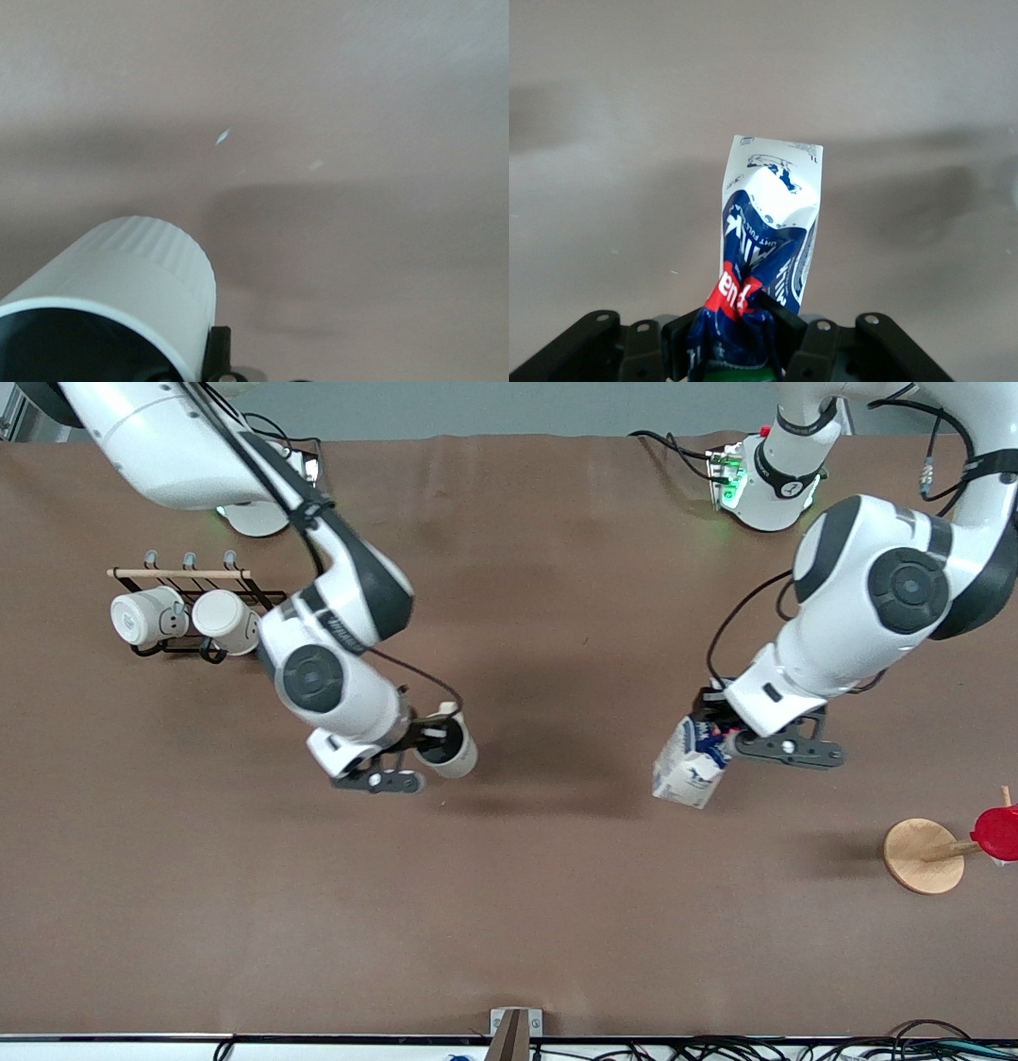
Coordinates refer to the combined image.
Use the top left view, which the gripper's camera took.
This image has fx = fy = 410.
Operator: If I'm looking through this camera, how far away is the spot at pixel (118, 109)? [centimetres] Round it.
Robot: Roughly 27 centimetres
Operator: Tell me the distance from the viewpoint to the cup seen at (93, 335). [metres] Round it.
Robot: Roughly 0.20 metres
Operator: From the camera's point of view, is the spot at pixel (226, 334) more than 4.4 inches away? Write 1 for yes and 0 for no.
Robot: 1
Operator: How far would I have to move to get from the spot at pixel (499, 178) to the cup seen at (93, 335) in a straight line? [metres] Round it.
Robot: Roughly 0.25 metres
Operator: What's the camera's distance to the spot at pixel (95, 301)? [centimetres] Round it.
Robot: Roughly 12 centimetres
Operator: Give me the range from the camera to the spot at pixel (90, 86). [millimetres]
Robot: Roughly 270 millimetres
